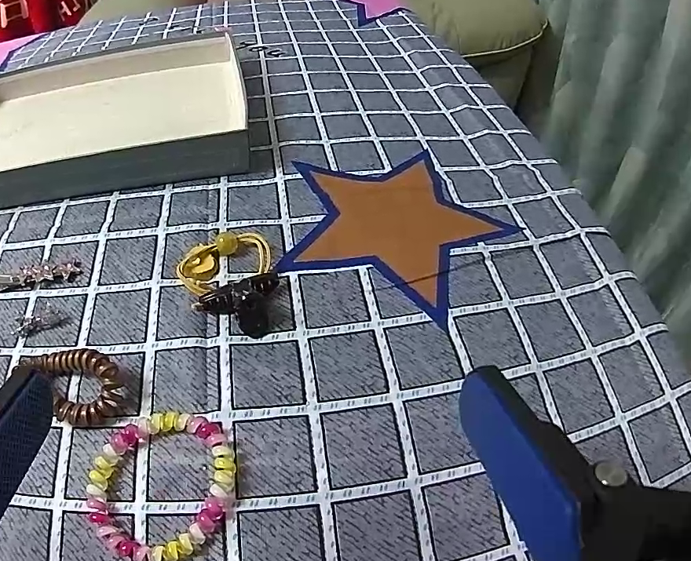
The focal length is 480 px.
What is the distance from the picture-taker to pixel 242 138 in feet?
1.018

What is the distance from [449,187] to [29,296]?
289mm

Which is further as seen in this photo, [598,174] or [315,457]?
[598,174]

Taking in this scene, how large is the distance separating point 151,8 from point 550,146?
89.7cm

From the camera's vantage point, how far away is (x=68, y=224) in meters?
0.287

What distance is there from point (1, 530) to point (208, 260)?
186 millimetres

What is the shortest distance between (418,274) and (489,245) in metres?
0.056

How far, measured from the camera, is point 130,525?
17.3 centimetres

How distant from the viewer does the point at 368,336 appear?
0.249 m

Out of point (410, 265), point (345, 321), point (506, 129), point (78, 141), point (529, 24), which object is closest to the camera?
point (345, 321)

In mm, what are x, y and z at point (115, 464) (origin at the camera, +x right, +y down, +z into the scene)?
(-99, 86, 189)

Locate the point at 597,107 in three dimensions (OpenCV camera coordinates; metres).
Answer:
(0.496, -0.309, 0.793)

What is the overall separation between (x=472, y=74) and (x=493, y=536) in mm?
429

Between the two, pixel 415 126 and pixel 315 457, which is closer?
pixel 315 457

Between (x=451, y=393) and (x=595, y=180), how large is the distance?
82.2cm

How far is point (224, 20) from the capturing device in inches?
21.90

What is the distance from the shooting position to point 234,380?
0.740ft

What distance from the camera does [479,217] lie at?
0.318 m

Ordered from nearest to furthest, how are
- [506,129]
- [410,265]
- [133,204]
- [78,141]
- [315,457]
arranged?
1. [315,457]
2. [410,265]
3. [133,204]
4. [78,141]
5. [506,129]

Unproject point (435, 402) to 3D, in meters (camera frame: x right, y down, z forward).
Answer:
(0.044, 0.058, 0.226)

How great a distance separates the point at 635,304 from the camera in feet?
0.874

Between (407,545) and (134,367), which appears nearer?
(407,545)

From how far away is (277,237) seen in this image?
29.2 cm
